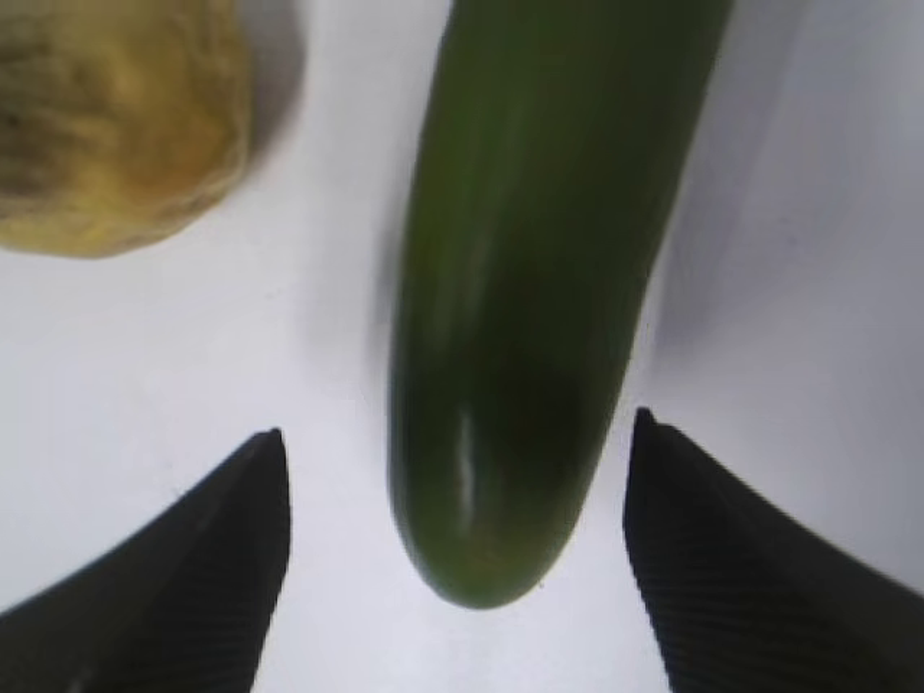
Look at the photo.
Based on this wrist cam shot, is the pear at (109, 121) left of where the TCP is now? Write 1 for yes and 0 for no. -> 1
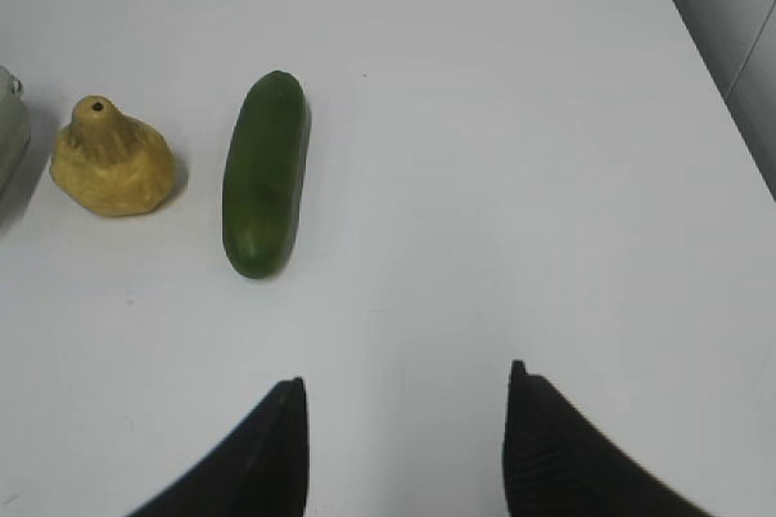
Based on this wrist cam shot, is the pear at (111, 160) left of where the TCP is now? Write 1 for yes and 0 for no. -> 1
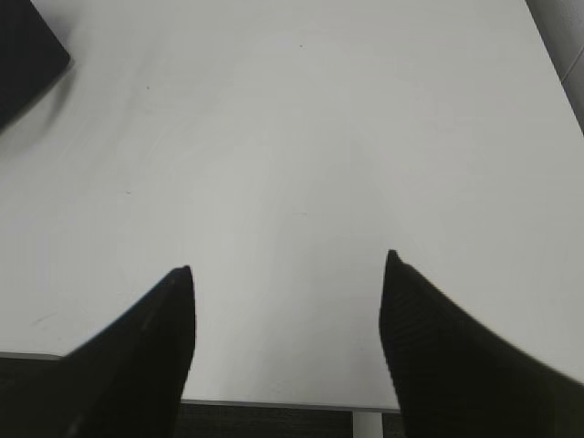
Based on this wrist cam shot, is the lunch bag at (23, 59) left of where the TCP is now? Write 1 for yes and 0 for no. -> 1
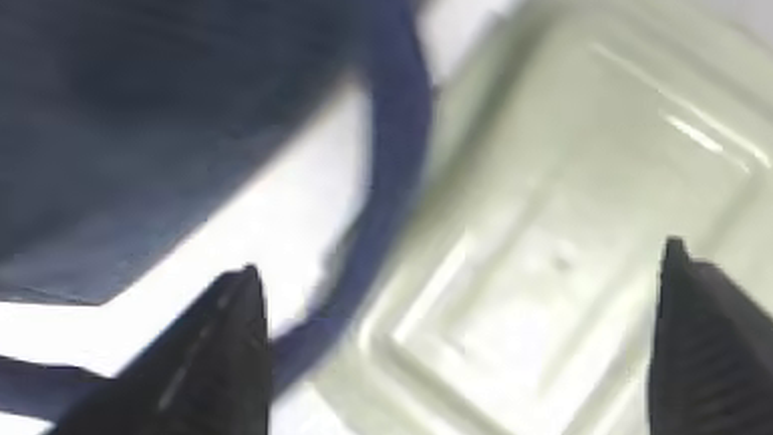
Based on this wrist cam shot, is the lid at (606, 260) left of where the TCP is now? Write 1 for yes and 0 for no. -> 0
